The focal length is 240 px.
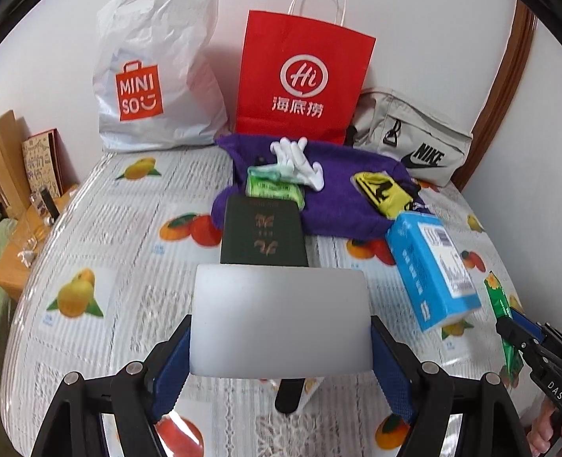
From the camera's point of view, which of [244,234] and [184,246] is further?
[184,246]

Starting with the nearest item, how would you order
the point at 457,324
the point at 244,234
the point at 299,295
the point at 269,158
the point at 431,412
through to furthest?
the point at 431,412
the point at 299,295
the point at 244,234
the point at 457,324
the point at 269,158

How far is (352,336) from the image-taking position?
0.094 m

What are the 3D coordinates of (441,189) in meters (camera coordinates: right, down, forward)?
(0.435, -0.117, 0.551)

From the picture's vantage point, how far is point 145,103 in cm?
30.7

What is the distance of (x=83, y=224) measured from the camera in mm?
262

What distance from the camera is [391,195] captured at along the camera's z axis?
0.350 meters

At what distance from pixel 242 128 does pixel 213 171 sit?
0.137 metres

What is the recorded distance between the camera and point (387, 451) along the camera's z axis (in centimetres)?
14.4

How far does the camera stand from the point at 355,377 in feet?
0.659

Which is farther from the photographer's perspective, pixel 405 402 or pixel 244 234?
pixel 244 234

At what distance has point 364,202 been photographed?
1.289ft

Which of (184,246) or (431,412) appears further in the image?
(184,246)

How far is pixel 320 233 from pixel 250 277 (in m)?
0.223

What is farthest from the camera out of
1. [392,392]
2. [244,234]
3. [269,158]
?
[269,158]

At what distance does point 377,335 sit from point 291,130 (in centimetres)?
44.3

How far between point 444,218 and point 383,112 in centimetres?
26.4

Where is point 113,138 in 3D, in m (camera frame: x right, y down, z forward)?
(-0.317, -0.181, 0.361)

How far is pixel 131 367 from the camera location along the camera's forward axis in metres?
0.063

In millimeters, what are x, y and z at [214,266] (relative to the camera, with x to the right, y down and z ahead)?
(-29, 16, 104)

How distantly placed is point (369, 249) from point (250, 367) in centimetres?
28.0

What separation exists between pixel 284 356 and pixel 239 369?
0.019m

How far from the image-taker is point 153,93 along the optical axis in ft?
0.976
